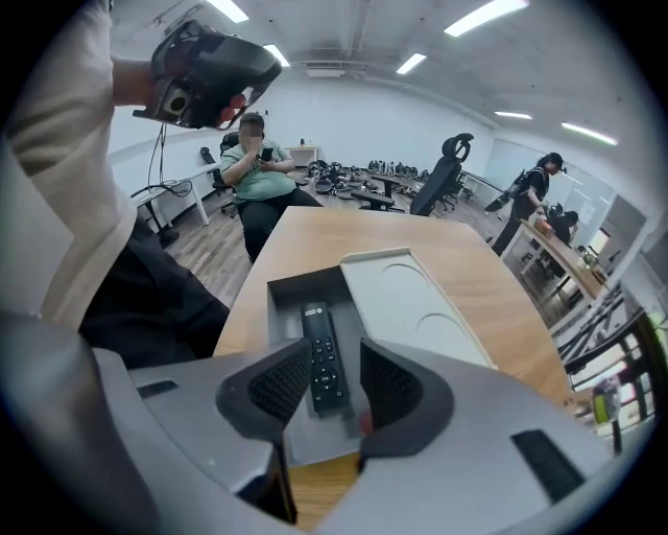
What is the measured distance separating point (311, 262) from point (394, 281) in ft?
0.638

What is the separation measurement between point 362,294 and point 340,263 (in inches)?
2.61

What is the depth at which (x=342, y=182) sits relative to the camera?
301.3 centimetres

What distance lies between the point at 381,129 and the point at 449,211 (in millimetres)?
3224

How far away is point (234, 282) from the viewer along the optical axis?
3.911ft

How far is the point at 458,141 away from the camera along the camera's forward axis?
0.551 metres

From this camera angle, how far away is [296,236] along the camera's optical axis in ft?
1.419

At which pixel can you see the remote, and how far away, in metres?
(324, 359), 0.184 metres

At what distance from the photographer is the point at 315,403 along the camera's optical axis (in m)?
0.148

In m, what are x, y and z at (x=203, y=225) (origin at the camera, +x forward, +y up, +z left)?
(1.842, 0.553, 1.906)

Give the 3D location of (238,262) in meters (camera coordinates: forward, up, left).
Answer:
(1.361, 0.007, 0.922)

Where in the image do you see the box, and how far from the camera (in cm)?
[284,310], 26.1 cm

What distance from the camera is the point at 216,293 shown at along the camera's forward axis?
1.097 metres

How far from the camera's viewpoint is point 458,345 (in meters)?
0.155

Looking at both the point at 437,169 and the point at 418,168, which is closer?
the point at 437,169

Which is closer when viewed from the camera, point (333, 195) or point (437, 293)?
point (437, 293)

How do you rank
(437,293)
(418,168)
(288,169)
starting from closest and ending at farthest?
(437,293) < (288,169) < (418,168)

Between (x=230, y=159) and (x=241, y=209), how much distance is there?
14.91 inches

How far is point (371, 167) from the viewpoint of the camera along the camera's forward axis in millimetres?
4409
